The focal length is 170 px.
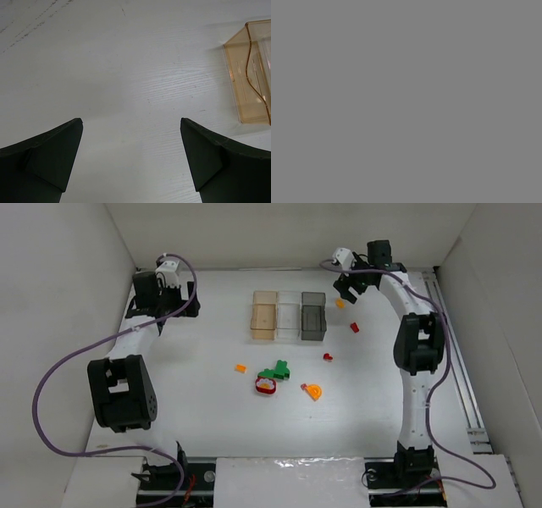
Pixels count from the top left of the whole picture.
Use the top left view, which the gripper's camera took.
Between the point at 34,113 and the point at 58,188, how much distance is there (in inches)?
8.11

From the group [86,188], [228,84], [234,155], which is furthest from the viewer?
[228,84]

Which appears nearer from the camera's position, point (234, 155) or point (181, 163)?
point (234, 155)

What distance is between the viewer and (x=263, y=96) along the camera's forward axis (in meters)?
0.306

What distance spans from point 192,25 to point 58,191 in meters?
0.330

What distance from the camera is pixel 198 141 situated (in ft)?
0.350

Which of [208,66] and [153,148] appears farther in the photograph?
[208,66]

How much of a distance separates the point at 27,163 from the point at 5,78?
269 millimetres

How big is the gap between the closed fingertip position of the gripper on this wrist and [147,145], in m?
0.142

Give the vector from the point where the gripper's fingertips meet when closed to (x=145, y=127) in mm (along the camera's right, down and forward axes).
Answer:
(21, 24, 132)

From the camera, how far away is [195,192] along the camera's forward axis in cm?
27.5

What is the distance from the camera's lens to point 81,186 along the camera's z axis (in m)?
0.263

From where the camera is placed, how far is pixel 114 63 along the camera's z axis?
29.1 cm

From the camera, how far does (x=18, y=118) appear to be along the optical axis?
10.54 inches

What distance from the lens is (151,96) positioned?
289mm

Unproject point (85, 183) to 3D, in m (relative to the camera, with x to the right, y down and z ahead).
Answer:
(-0.082, 0.127, 0.264)

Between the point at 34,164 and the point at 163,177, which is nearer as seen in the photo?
the point at 34,164

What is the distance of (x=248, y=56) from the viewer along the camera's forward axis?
28.9 cm

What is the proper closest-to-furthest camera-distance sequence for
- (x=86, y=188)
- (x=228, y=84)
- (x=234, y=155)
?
(x=234, y=155)
(x=86, y=188)
(x=228, y=84)

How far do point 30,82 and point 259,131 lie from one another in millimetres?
411

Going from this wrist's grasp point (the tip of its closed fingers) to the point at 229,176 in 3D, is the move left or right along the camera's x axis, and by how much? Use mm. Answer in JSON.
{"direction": "right", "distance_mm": 47}

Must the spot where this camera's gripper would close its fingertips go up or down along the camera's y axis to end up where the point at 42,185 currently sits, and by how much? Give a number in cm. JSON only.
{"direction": "down", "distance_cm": 2.8}

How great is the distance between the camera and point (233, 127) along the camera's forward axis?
294 mm

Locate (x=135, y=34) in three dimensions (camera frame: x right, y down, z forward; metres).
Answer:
(-0.003, -0.126, 0.301)

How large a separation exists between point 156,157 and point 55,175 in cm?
19.8

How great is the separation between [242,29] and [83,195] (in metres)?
0.373

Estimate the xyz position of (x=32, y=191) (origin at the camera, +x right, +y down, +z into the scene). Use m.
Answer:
(-0.051, 0.043, 0.081)
